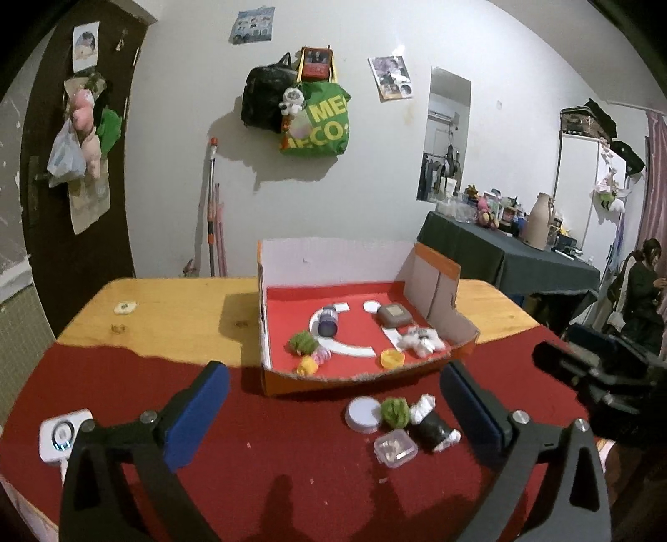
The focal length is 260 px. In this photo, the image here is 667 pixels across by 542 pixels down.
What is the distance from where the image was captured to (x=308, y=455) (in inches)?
7.74

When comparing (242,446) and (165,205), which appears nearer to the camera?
(242,446)

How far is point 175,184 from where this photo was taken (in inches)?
43.14

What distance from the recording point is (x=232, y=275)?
1386 mm

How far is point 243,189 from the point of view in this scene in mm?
1184

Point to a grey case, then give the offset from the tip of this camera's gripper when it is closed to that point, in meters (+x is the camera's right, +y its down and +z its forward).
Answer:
[394, 314], offset (0.095, 0.005, 0.258)

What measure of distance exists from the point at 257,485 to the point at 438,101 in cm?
171.4

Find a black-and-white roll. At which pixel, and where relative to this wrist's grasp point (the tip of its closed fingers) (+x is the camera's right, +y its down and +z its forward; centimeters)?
(433, 429), offset (9.8, 10.2, 8.0)

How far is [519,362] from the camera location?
32.3 centimetres

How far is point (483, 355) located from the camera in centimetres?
34.0

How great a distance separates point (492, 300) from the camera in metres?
0.510

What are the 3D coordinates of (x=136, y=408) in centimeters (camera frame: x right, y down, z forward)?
(-21.8, 13.2, 19.9)

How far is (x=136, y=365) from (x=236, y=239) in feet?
3.746

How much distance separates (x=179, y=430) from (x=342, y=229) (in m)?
1.354

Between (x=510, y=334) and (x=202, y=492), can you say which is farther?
(x=510, y=334)

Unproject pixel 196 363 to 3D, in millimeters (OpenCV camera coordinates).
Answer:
(-172, 94, 280)

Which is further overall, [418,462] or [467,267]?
[467,267]

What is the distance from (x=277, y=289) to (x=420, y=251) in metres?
0.257

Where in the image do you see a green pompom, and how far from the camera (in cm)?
(395, 411), 22.1 cm

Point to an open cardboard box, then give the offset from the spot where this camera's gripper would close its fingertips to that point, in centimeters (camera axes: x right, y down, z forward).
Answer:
(288, 382), offset (-4.4, 5.6, 10.7)

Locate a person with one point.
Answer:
[643,287]

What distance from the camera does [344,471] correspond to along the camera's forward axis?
7.29 inches

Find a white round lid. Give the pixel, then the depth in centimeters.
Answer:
(362, 412), 23.4 centimeters
